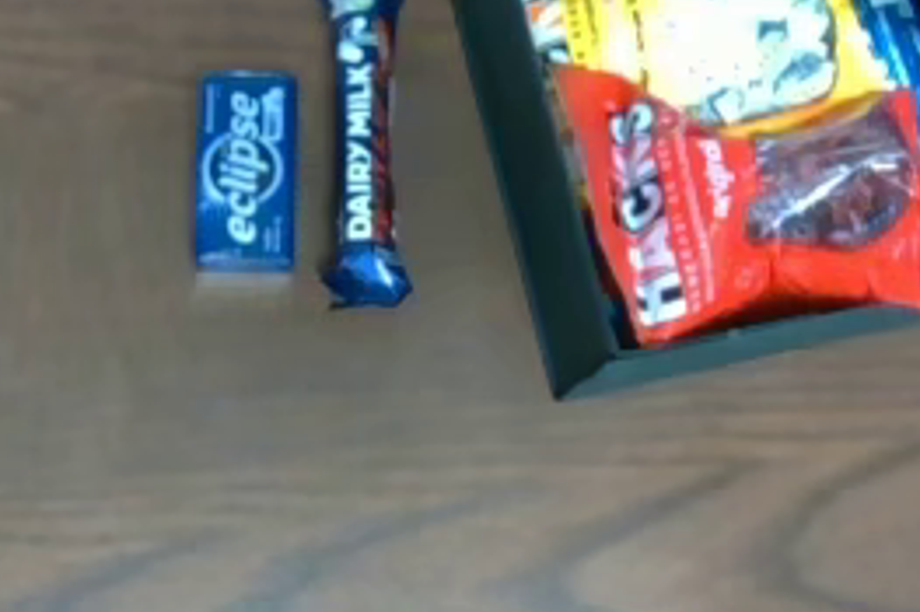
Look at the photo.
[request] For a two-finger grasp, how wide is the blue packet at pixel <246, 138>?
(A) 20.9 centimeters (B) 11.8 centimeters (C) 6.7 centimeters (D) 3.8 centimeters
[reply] D
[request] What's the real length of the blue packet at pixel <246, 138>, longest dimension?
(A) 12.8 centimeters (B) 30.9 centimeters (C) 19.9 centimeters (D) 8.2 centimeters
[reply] D
